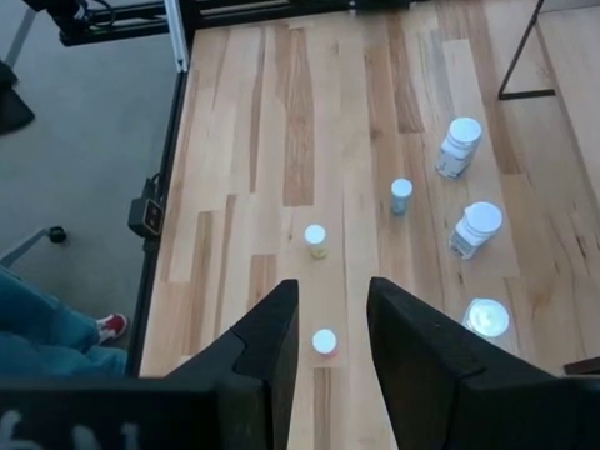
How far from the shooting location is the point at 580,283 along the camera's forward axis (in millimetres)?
498

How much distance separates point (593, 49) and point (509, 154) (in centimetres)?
16.3

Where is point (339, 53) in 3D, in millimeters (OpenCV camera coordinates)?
(70, -306, 723)

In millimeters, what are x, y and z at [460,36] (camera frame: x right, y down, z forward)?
(276, -323, 696)

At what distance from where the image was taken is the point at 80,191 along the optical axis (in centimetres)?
180.6

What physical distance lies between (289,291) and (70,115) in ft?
7.636

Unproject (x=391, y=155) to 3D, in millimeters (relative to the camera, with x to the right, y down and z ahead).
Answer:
(139, -105, 616)

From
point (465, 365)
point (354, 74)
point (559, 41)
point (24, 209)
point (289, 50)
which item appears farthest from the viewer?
point (24, 209)

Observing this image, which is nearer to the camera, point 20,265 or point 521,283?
point 521,283

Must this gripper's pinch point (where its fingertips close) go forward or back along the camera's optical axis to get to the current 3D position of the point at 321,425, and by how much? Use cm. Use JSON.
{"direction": "forward", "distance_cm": 36.7}

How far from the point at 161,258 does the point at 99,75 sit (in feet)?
6.373

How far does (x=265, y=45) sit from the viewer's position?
0.760 m

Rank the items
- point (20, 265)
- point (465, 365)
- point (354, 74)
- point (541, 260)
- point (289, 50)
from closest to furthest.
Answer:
1. point (465, 365)
2. point (541, 260)
3. point (354, 74)
4. point (289, 50)
5. point (20, 265)

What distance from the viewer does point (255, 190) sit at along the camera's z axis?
626mm

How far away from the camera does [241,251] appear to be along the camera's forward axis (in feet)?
1.922

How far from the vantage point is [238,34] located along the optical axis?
78.5 cm

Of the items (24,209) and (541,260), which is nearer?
(541,260)

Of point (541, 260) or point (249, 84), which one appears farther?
point (249, 84)

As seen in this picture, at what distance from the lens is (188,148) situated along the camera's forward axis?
68.2 centimetres

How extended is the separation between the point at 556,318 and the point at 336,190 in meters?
0.326

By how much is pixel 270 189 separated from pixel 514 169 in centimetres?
35.4

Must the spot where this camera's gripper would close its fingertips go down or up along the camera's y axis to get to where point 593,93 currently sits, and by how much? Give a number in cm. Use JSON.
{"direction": "up", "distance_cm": 16.2}

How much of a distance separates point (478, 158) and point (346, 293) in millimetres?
279

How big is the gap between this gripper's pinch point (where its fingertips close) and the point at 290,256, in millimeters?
463

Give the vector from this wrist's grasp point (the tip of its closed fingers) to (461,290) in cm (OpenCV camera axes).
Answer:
(19.7, 6.4, 40.7)

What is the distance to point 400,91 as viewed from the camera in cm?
66.5

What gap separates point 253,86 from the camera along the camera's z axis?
71.9 cm
